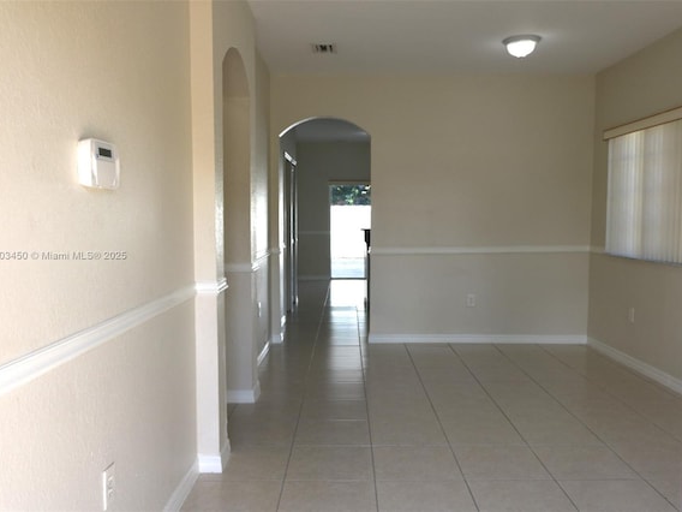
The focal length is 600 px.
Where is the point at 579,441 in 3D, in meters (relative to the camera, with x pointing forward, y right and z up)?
(3.28, 1.31, -1.02)

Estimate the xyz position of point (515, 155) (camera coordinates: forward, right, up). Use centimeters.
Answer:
(571, 167, 96)

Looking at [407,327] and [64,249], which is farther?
[407,327]

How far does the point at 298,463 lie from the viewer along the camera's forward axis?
9.91 ft

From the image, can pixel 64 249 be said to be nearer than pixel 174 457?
Yes

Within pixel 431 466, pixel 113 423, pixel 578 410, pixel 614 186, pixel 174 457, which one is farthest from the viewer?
pixel 614 186

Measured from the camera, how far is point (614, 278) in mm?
5213

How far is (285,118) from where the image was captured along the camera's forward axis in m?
5.71

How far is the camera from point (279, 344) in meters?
5.80

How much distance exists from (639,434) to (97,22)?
3.35 m

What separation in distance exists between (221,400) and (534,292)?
3766 millimetres

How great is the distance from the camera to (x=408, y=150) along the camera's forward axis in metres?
5.72

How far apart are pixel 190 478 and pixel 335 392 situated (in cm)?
163

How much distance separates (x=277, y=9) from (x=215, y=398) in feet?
8.08

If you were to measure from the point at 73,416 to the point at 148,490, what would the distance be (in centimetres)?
73

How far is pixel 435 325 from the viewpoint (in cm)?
586

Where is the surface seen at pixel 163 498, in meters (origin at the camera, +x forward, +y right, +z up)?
(2.37, -0.69, -0.95)

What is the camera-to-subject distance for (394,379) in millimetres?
4565

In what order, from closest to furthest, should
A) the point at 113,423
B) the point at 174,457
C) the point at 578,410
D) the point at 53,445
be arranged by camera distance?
the point at 53,445, the point at 113,423, the point at 174,457, the point at 578,410

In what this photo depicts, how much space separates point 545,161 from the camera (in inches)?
224

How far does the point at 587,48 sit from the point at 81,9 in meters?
4.21

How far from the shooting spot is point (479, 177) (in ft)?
18.8

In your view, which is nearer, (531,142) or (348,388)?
(348,388)
